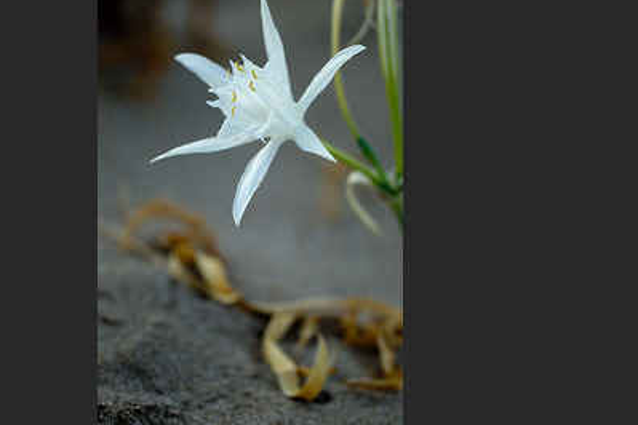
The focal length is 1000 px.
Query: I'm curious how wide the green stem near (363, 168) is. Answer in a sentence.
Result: The green stem near (363, 168) is approximately 0.4 cm in width.
